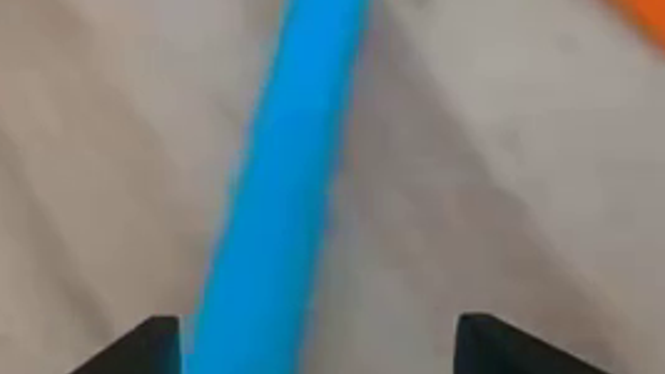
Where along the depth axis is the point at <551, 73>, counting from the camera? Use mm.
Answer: I'd say 126 millimetres.
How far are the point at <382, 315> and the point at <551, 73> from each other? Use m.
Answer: Roughly 0.045 metres.
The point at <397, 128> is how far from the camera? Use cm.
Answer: That's 12.7 centimetres.
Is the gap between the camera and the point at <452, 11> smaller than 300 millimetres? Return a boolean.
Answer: True
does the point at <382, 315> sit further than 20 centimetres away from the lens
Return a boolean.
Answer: False
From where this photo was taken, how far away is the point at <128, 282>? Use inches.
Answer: Maybe 5.1 inches.
